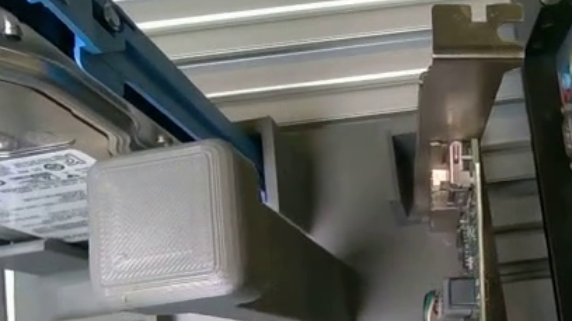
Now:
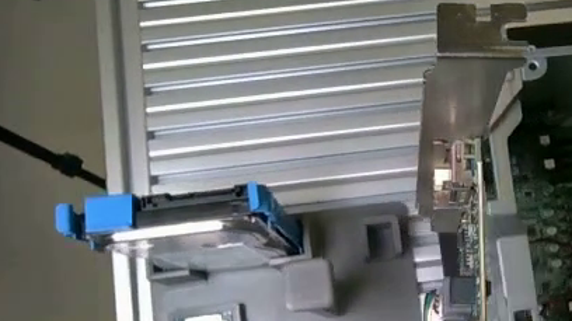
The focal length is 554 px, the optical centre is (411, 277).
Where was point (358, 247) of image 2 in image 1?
[375, 209]
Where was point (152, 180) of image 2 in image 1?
hidden
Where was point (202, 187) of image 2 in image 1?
hidden
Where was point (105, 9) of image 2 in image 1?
out of view
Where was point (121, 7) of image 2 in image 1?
out of view
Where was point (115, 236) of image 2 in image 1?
out of view
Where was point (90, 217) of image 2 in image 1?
out of view
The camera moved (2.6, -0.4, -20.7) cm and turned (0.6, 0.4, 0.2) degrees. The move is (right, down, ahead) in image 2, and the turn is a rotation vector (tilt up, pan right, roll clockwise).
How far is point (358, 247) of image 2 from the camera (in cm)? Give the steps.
Match in image 1: (375, 209)
Lens distortion: small
Without the rotation = (375, 209) rotated by (-0.6, -0.4, -0.2) degrees = (371, 215)
Disparity in y = 215 − 247 = -32 px
Pixels from centre = 215 − 277 = -62 px
Depth = (focal length × move down − pixels from centre × move ahead) / disparity = (554 × (-0.4) − (-62) × (-20.7)) / (-32) = (-221.6 − 1283.4) / (-32) = -1505 / (-32) = 47.0 cm
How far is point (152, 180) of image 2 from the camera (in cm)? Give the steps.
Match in image 1: hidden, so can't triangulate
Depth ≈ 47.6 cm
